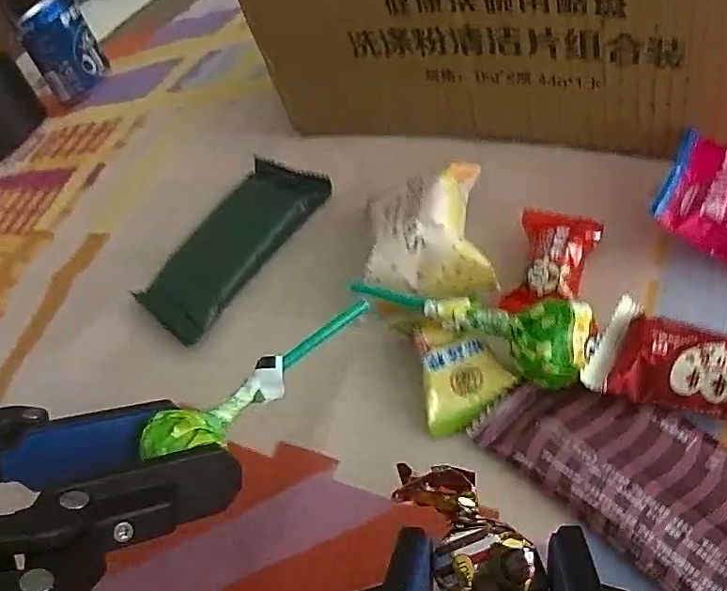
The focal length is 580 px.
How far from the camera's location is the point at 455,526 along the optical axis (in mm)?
110

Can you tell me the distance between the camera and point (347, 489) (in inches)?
6.58

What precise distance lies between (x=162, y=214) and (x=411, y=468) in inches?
8.14

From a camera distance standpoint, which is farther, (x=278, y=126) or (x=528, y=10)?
(x=278, y=126)

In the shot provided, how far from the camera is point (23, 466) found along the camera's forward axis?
0.440 ft

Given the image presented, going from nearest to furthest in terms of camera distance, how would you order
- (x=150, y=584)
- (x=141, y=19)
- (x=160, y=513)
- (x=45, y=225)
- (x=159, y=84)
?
(x=160, y=513)
(x=150, y=584)
(x=45, y=225)
(x=159, y=84)
(x=141, y=19)

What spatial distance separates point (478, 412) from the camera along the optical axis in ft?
0.541

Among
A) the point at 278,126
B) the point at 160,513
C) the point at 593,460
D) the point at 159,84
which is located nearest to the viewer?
the point at 160,513

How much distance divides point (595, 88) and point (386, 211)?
92mm

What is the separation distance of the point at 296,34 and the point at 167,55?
30.9 centimetres

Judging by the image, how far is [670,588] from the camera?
11.4 centimetres

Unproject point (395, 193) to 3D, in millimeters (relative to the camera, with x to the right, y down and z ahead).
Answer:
(11, -37, 205)

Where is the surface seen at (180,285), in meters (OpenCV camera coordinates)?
(-0.078, -0.006, 0.240)

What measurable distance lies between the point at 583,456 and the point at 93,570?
12.3 cm

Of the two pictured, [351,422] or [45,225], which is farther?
[45,225]

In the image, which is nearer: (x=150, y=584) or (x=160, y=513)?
(x=160, y=513)

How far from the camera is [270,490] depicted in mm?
176

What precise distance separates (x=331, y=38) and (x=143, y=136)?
7.97 inches

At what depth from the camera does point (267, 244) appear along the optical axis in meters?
0.238

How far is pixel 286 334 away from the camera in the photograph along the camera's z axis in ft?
0.699

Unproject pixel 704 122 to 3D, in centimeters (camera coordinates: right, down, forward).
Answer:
(12.3, -7.0, 18.4)

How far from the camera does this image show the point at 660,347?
13.7cm

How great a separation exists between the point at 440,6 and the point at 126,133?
11.18 inches
